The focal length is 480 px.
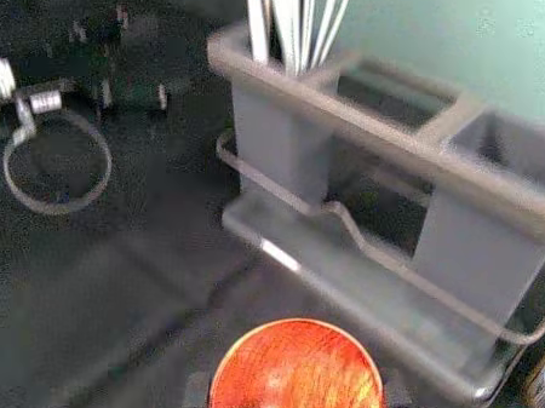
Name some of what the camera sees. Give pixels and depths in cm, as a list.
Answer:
- bowl [297,407]: 16.3 cm

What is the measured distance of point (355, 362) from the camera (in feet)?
0.53

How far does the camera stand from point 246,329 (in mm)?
335

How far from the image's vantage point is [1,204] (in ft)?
1.42

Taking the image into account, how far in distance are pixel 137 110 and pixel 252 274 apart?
0.531 feet

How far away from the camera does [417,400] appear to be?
297 millimetres

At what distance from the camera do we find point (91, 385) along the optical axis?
30.6 centimetres

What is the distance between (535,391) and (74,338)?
298 mm

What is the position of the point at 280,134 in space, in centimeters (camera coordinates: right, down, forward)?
(0.5, -4.4, 30.7)

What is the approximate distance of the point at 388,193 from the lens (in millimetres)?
445

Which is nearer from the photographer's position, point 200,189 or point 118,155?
point 200,189

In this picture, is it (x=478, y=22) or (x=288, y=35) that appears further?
(x=478, y=22)

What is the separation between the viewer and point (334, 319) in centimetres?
33.9

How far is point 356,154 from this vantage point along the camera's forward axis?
0.48m

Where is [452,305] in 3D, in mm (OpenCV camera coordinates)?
(101, 57, 268)

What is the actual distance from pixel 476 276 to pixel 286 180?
0.14 m

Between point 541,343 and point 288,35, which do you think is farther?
point 541,343

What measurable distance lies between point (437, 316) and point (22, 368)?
10.78 inches
